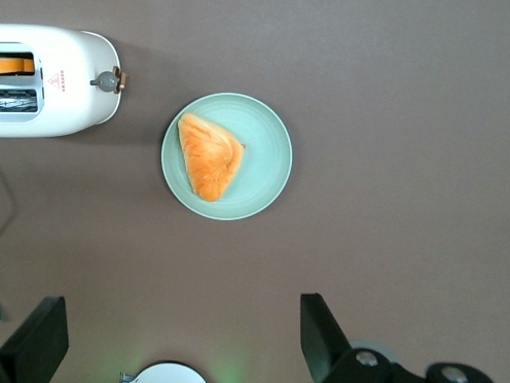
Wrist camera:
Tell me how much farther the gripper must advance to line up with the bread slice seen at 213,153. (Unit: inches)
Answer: About 16.7 in.
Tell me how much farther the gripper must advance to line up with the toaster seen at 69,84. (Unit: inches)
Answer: About 12.0 in.
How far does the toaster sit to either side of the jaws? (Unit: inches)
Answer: 6.0 in left.
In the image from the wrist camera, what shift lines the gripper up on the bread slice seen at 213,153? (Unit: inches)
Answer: 0.4 in right and 0.1 in up.
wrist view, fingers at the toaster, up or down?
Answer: Up.
